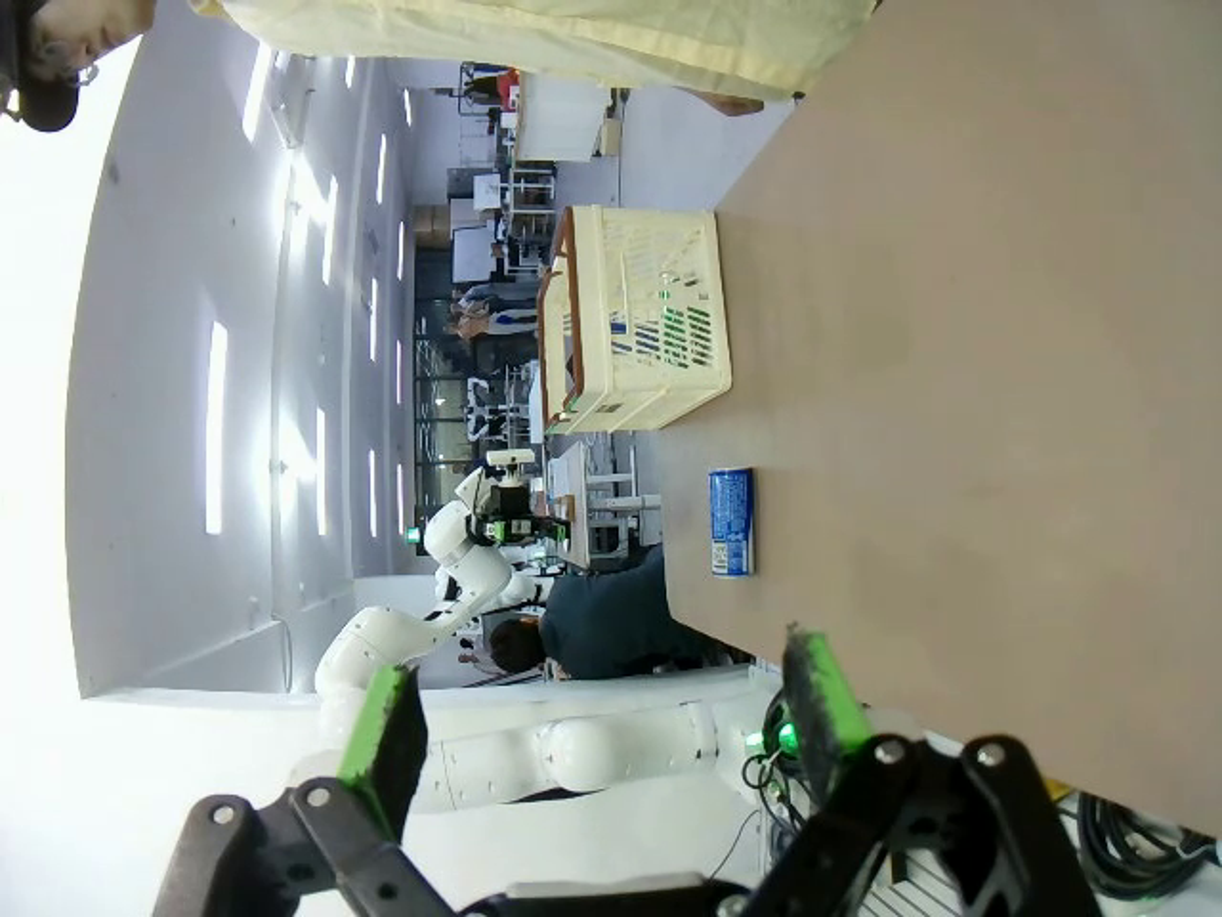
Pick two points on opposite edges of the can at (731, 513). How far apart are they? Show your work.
Actual size ≈ 13.1 cm
Edge pixels: (731, 470), (731, 577)
Apparent size = 577 - 470 = 107 px
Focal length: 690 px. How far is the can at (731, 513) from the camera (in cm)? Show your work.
Depth = focal length * actual size / apparent size = 690 * 13.1 / 107 = 84.5 cm
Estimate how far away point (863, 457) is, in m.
0.585
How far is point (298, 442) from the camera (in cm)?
397.2
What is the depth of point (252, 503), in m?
3.317
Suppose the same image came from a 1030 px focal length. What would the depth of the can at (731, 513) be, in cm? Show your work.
Depth = focal length * actual size / apparent size = 1030 * 13.1 / 107 = 126.1 cm
